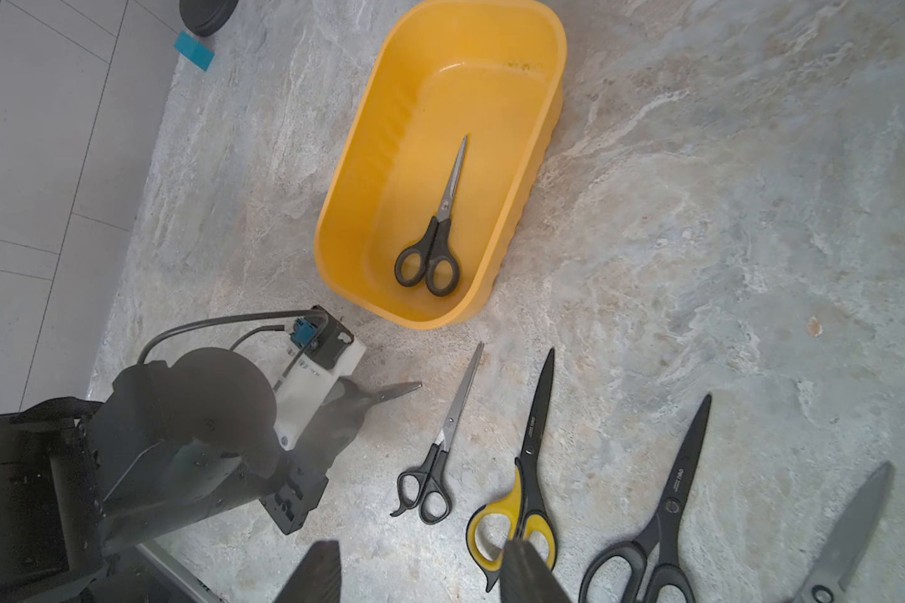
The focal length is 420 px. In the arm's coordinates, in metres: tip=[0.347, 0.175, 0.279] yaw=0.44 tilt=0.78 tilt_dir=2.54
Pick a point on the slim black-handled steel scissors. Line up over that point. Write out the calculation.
Slim black-handled steel scissors: at (659, 537)
Going straight down, the gripper lands at: (574, 449)
Gap right in the picture ≈ 0.053 m
Gap up in the picture ≈ -0.052 m
Picture right, in the arm's axes = (cos(yaw), sin(yaw)) = (cos(0.44), sin(0.44)) = (0.905, 0.426)
Picture up, in the arm's axes = (-sin(yaw), cos(yaw)) = (-0.426, 0.905)
Move = gap right × picture right + gap up × picture up = 0.053 × (0.905, 0.426) + (-0.052) × (-0.426, 0.905) = (0.070, -0.024) m
Target = tip + move = (0.347, 0.175) + (0.070, -0.024) = (0.417, 0.151) m
Distance to move = √(0.070² + (-0.024)²) = 0.074 m
Lined up before moving (within 0.02 m)? 0.074 ≥ 0.02, so no
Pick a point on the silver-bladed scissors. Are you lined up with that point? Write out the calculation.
Silver-bladed scissors: at (427, 474)
Going straight down, the gripper lands at: (574, 449)
Gap right in the picture ≈ -0.126 m
Gap up in the picture ≈ -0.026 m
Picture right, in the arm's axes = (cos(yaw), sin(yaw)) = (cos(0.44), sin(0.44)) = (0.905, 0.426)
Picture up, in the arm's axes = (-sin(yaw), cos(yaw)) = (-0.426, 0.905)
Move = gap right × picture right + gap up × picture up = -0.126 × (0.905, 0.426) + (-0.026) × (-0.426, 0.905) = (-0.103, -0.077) m
Target = tip + move = (0.347, 0.175) + (-0.103, -0.077) = (0.244, 0.098) m
Distance to move = √((-0.103)² + (-0.077)²) = 0.129 m
Lined up (within 0.02 m)? 0.129 ≥ 0.02, so no
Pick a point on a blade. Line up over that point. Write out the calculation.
Blade: at (468, 374)
Going straight down, the gripper lands at: (574, 449)
Gap right in the picture ≈ -0.087 m
Gap up in the picture ≈ 0.055 m
Picture right, in the arm's axes = (cos(yaw), sin(yaw)) = (cos(0.44), sin(0.44)) = (0.905, 0.426)
Picture up, in the arm's axes = (-sin(yaw), cos(yaw)) = (-0.426, 0.905)
Move = gap right × picture right + gap up × picture up = -0.087 × (0.905, 0.426) + 0.055 × (-0.426, 0.905) = (-0.102, 0.013) m
Target = tip + move = (0.347, 0.175) + (-0.102, 0.013) = (0.245, 0.188) m
Distance to move = √((-0.102)² + 0.013²) = 0.103 m
Lined up before moving (within 0.02 m)? 0.103 ≥ 0.02, so no
